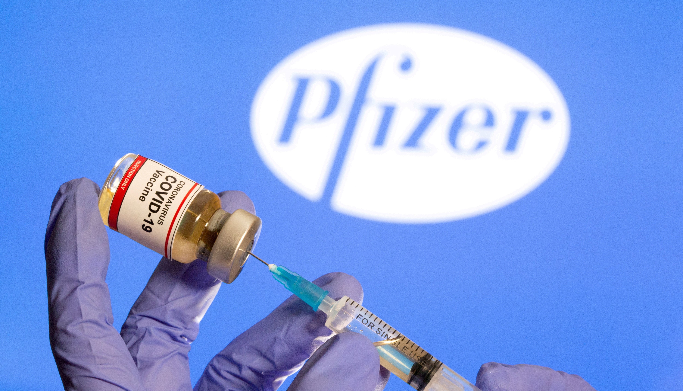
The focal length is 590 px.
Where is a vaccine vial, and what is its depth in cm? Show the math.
Position in the image: (176, 216)
Edge pixels: (105, 180), (247, 253)
Apparent size = sqrt((247 - 105)^2 + (253 - 180)^2) = 160 px
Physical size: about 3.2 cm
Depth = focal length * physical size / apparent size = 590 * 3.2 / 160 = 11.8 cm
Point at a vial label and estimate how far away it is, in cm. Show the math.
Position in the image: (151, 204)
Edge pixels: (141, 242), (160, 163)
Apparent size = sqrt((160 - 141)^2 + (242 - 163)^2) = 81 px
Physical size: about 1.6 cm
Depth = focal length * physical size / apparent size = 590 * 1.6 / 81 = 11.7 cm
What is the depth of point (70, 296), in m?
0.12
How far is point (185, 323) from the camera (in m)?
0.14
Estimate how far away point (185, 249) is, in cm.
11.9
